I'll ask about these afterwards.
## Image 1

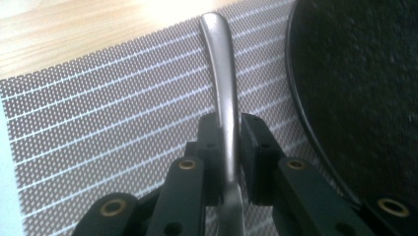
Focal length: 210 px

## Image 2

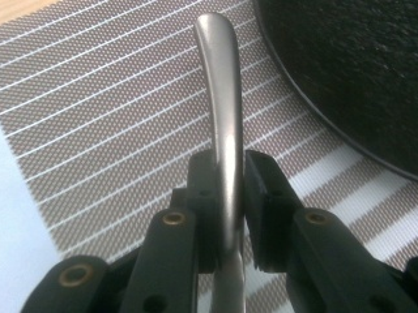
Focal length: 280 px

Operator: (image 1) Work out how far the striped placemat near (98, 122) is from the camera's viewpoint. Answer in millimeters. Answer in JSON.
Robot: {"answer_mm": 112}
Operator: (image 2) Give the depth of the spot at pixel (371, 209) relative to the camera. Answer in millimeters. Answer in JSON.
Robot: {"answer_mm": 142}
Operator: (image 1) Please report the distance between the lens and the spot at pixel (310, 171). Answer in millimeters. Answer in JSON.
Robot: {"answer_mm": 65}
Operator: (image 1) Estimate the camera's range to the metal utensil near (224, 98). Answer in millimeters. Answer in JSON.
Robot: {"answer_mm": 100}
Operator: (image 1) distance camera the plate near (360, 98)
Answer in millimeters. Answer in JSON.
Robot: {"answer_mm": 112}
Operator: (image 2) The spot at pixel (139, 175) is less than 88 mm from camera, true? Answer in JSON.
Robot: {"answer": false}
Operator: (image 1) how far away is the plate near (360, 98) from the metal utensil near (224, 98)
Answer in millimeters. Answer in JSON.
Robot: {"answer_mm": 74}
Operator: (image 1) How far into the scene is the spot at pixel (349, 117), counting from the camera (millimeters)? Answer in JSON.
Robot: {"answer_mm": 104}
